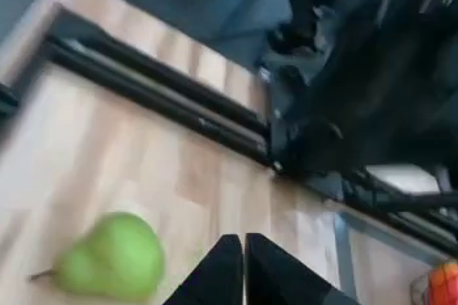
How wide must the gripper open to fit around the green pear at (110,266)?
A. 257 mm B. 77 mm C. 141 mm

B.

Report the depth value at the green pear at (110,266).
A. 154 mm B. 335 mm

B.

